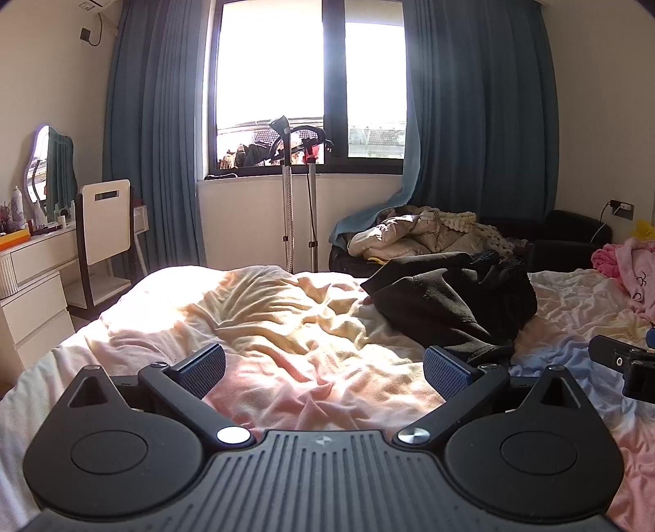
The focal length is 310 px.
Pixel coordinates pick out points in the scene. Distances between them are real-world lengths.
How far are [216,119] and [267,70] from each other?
467mm

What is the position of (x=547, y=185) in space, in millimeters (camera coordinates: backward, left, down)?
(-1650, -1557, -609)

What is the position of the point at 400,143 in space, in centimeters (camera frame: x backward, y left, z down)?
(-177.9, -48.7, -82.3)

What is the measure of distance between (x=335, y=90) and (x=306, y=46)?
390 millimetres

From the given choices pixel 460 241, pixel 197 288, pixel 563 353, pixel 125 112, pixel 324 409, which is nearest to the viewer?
pixel 324 409

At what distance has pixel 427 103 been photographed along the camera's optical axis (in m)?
1.49

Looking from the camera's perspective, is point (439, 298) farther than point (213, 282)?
No

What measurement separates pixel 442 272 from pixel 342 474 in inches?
20.46

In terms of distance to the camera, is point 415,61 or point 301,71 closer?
point 415,61

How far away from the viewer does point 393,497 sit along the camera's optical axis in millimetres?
43

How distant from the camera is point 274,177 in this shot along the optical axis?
169.6cm

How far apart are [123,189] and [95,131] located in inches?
31.87

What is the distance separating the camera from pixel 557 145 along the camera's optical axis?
5.001 feet

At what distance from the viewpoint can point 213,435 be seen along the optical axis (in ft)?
0.20

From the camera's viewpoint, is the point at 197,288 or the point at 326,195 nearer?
the point at 197,288

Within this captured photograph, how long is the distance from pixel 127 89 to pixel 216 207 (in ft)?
3.45

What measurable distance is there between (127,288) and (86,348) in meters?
1.11

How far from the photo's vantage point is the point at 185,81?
1.43 metres

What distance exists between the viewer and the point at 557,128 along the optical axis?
1.48 metres

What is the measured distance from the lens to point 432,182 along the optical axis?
5.377ft

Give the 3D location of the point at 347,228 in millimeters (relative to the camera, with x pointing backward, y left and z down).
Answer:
(-1534, -122, -224)

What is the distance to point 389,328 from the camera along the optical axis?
1.572 ft

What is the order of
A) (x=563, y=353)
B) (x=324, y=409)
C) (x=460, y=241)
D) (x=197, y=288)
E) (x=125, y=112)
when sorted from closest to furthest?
(x=324, y=409) < (x=563, y=353) < (x=197, y=288) < (x=460, y=241) < (x=125, y=112)
